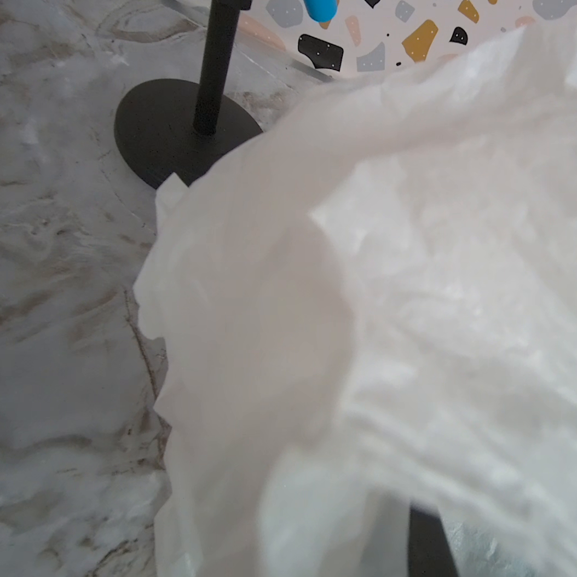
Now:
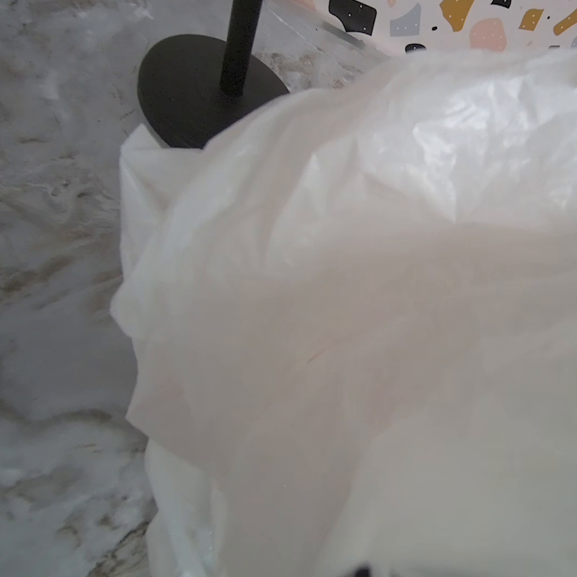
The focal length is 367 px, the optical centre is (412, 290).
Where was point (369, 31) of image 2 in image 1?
[337, 67]
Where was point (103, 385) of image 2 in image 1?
[83, 411]
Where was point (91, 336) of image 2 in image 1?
[71, 365]
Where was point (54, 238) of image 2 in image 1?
[34, 274]
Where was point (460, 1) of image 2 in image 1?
[420, 39]
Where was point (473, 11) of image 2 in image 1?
[433, 48]
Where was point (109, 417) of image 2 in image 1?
[89, 442]
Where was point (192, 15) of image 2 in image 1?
[167, 60]
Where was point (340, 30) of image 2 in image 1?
[310, 67]
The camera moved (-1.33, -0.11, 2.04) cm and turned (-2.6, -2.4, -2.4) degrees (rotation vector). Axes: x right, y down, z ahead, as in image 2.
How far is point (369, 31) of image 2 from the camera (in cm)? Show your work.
Match in image 1: (337, 67)
Lens distortion: small, but non-square pixels can throw off triangulation
Depth by eye ≈ 45.4 cm
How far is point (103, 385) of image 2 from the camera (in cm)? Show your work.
Match in image 1: (83, 411)
Lens distortion: small, but non-square pixels can throw off triangulation
Depth by eye ≈ 19.8 cm
